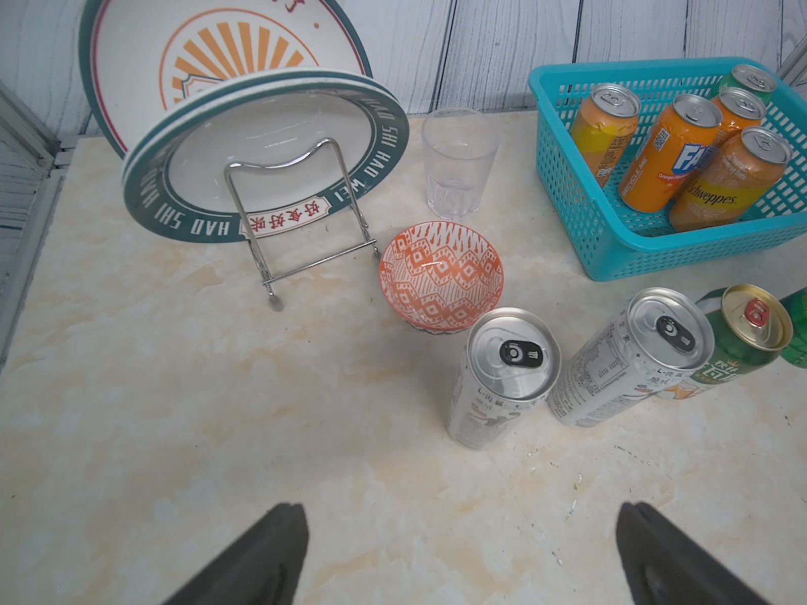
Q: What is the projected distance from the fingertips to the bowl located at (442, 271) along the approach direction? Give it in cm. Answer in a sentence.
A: For the fingertips to be even with the bowl located at (442, 271), the arm must advance 28.0 cm.
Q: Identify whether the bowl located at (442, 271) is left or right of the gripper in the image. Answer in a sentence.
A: The lateral correction needed for the bowl located at (442, 271) is to the left.
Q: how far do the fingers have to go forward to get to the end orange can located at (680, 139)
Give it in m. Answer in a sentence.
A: The end orange can located at (680, 139) lies ahead of the gripper tips, along the gripper axis, by 0.338 m.
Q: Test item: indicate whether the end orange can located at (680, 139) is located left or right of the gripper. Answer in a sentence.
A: Aligning the TCP with the end orange can located at (680, 139) requires a shift to the right.
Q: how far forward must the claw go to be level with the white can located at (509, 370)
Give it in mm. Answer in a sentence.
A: Counting only the direction the gripper points, the white can located at (509, 370) is ahead of the jaw tips by 91 mm.
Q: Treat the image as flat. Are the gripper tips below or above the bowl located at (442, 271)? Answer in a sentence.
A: The gripper tips appear below the bowl located at (442, 271) in the image.
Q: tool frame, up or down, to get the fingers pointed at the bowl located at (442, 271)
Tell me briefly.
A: Move the gripper down.
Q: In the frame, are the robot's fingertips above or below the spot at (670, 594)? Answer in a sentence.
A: The robot's fingertips appear above the spot at (670, 594) in the frame.
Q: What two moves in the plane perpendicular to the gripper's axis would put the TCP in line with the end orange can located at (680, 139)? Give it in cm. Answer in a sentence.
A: It's 24.1 cm right and 8.6 cm up in the gripper's frame.
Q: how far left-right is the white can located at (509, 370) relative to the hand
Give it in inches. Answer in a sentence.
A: To be in line with the white can located at (509, 370), the fingertips should slide 1.2 in right.
